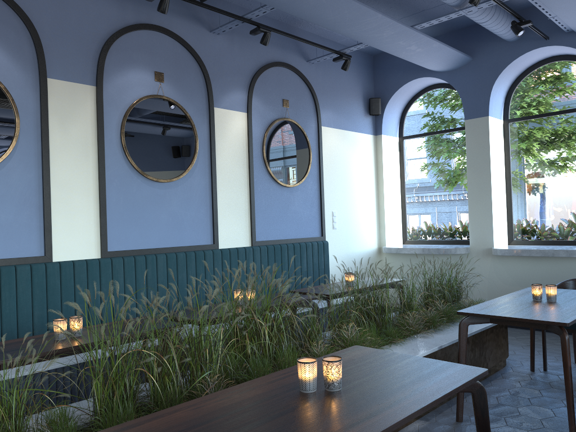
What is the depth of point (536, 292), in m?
3.739
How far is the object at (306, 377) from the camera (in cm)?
193.8
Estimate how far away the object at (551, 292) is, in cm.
371.3
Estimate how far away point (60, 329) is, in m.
2.968
